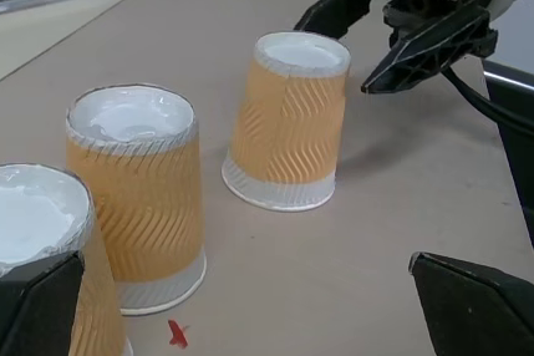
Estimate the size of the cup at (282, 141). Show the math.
Physical size ≈ 10.4 cm
Edges: (274, 209), (297, 32)
Size in the image = sqrt((297 - 274)^2 + (209 - 32)^2) = 178 px
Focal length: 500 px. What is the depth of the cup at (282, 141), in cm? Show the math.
Depth = focal length * physical size / size in the image = 500 * 10.4 / 178 = 29.2 cm
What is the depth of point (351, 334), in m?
0.24
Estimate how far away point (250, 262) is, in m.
0.27
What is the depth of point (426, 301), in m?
0.10
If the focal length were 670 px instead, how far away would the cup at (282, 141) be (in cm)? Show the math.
Depth = focal length * physical size / size in the image = 670 * 10.4 / 178 = 39.1 cm
